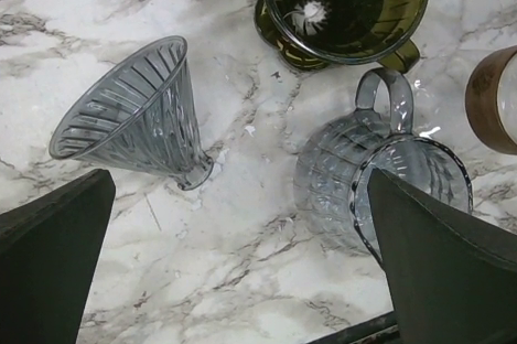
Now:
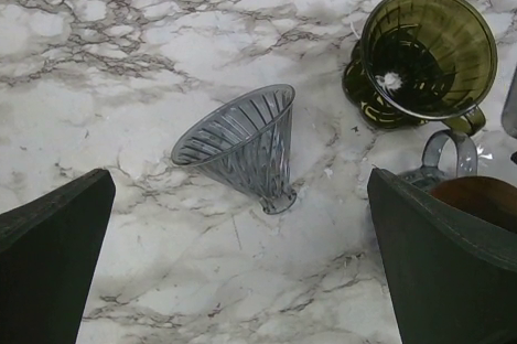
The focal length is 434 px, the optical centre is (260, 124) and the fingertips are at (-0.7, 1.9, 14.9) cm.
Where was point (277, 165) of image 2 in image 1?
[186, 132]
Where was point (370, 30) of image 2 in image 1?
out of view
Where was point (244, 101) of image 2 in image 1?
[137, 60]
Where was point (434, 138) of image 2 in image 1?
[367, 78]
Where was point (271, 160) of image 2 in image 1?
[179, 126]
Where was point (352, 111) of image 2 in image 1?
[270, 55]
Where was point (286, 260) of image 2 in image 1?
[213, 234]
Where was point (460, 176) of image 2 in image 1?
[397, 130]
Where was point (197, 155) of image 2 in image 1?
[88, 135]
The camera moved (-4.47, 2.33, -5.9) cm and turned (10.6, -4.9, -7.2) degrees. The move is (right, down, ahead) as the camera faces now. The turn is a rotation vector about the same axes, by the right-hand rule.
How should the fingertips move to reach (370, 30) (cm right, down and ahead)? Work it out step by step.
Same point in image 1: out of view, so can't triangulate
Depth by eye ≈ 32.8 cm
Right of the camera = (x − centre x) × depth ÷ focal length = (370 − 260) × 32.8 ÷ 434 = 8.3 cm
Down from the camera = (y − centre y) × depth ÷ focal length = (30 − 124) × 32.8 ÷ 434 = -7.1 cm
Offset = (right, down, depth) − fingertips = (8.3, -7.1, 32.8) − (-0.7, 1.9, 14.9) = (9.0, -9.0, 17.9) cm
Between the fingers? no
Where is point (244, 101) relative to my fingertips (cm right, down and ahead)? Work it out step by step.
Same point in image 1: (137, 60)
Lens distortion: small
Corrected for the turn = (137, 60) rotated by (-10.6, 4.9, 7.2) degrees = (181, 129)
Shift in x = 181 − 244 = -63 px
Pixels from centre = 181 − 260 = -79 px
Depth = (focal length × move right − pixels from centre × move ahead) ÷ shift = (434 × (-4.47) − (-79) × (-5.9)) ÷ (-63) = (-1939.98 − 466.1) ÷ (-63) = -2406.08 ÷ (-63) = 38.2 cm
Right of the camera = (x − centre x) × depth ÷ focal length = (244 − 260) × 38.2 ÷ 434 = -1.4 cm
Down from the camera = (y − centre y) × depth ÷ focal length = (101 − 124) × 38.2 ÷ 434 = -2.0 cm
Offset = (right, down, depth) − fingertips = (-1.4, -2.0, 38.2) − (-0.7, 1.9, 14.9) = (-0.7, -3.9, 23.3) cm
Between the fingers? no
